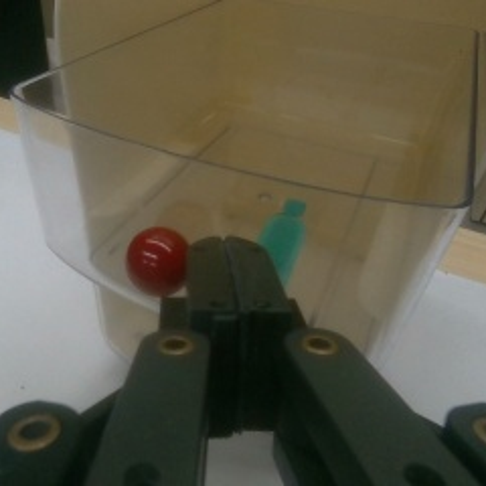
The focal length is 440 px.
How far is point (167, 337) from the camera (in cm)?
7.2
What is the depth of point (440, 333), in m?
0.273
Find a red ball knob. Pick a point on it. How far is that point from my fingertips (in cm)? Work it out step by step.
Where the fingertips would meet: at (218, 268), depth: about 11.2 cm
Red ball knob: at (158, 246), depth: about 11.2 cm
Forward = object depth - fingertip depth = 11.2 - 11.2 = 0.0 cm
Right of the fingertips: about -1.5 cm
Down from the fingertips: about -0.6 cm
Distance = sqrt(forward^2 + right^2 + down^2) = sqrt(0.0^2 + (-1.5)^2 + (-0.6)^2) = 1.6 cm
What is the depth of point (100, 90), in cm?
16.2
